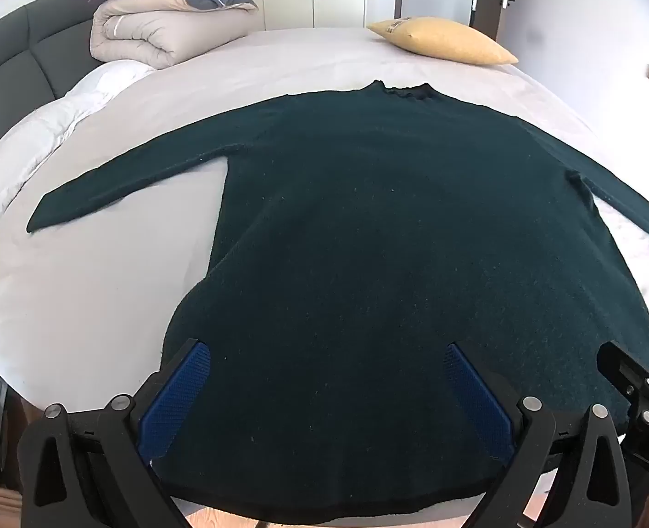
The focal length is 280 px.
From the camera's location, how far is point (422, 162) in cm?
33.2

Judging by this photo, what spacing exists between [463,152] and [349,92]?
10.38 inches

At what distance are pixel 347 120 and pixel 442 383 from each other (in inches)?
14.85

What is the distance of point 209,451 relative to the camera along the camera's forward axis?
0.495 feet

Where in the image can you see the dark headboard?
(9, 66)

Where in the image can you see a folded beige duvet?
[161, 29]

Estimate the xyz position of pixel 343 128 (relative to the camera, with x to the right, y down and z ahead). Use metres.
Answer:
(0.026, -0.195, 0.379)

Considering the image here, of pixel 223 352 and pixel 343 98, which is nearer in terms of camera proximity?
pixel 223 352

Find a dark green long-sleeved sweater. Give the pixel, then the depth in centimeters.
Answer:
[381,222], 26.9 centimeters

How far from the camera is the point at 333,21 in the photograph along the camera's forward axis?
165.6 cm

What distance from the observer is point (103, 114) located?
0.582 metres

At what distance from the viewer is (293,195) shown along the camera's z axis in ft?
0.971

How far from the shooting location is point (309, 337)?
20.4 cm

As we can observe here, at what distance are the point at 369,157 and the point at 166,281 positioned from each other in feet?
0.890

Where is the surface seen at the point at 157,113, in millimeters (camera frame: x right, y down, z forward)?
(-383, -341, 502)

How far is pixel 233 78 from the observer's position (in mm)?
597

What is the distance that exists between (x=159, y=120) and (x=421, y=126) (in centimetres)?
51.5

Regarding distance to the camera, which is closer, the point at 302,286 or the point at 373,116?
the point at 302,286

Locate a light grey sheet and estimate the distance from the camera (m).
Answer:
(106, 286), 0.234 m

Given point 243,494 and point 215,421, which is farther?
point 215,421

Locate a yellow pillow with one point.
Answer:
[445, 41]

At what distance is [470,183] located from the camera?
12.22 inches
